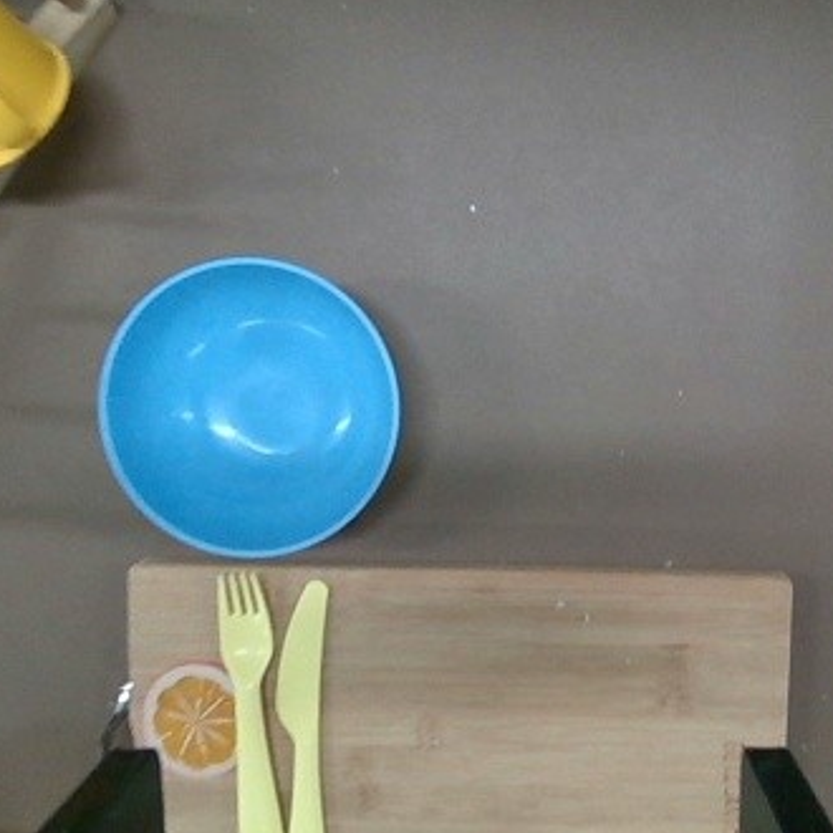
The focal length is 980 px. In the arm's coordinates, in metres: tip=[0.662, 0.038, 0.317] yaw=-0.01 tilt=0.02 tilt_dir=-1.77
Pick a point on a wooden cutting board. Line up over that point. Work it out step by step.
Wooden cutting board: at (536, 740)
Going straight down, the gripper lands at: (498, 451)
Error right in the image ≈ 0.017 m
Error up in the image ≈ -0.144 m
Image right, in the arm's axes = (cos(yaw), sin(yaw)) = (cos(-0.01), sin(-0.01)) = (1.000, -0.010)
Image up, in the arm's axes = (-sin(yaw), cos(yaw)) = (0.010, 1.000)
Move = error right * image right + error up * image up = 0.017 * (1.000, -0.010) + (-0.144) * (0.010, 1.000) = (0.016, -0.144) m
Goal = tip + move = (0.662, 0.038) + (0.016, -0.144) = (0.678, -0.106) m
Length of the move = sqrt(0.016^2 + (-0.144)^2) = 0.145 m
Lined up before the move (within 0.02 m)? 0.145 >= 0.02, so no
